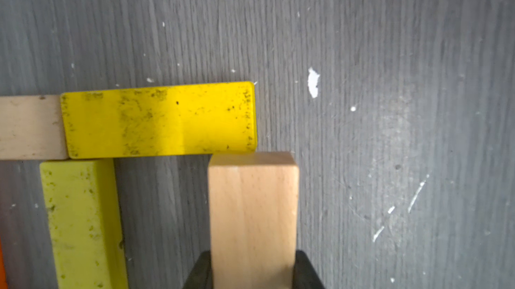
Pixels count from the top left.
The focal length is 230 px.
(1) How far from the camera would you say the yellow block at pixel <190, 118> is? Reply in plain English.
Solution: Looks like 4.1 inches.
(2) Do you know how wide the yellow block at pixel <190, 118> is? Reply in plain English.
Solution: Maybe 1.1 inches.
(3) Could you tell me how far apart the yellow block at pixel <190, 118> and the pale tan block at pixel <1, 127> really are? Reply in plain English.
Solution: About 3.7 inches, straight-line.
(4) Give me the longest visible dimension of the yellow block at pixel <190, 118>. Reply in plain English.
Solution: I make the yellow block at pixel <190, 118> about 3.5 inches.
